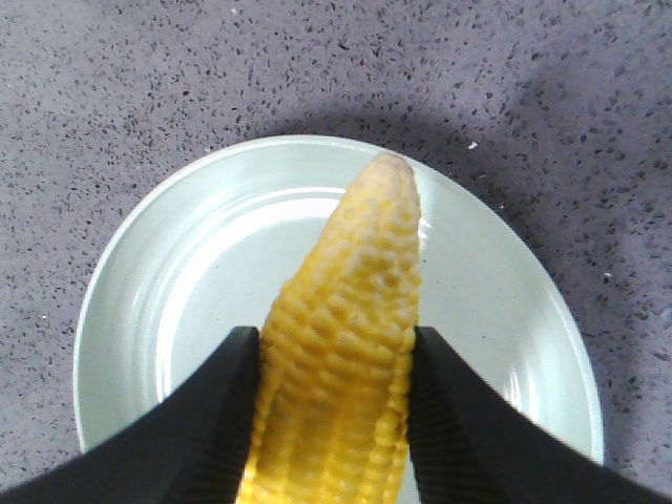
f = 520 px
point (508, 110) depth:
18 cm
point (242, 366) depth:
10 cm
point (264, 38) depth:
21 cm
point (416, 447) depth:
11 cm
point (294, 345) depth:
11 cm
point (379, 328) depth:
11 cm
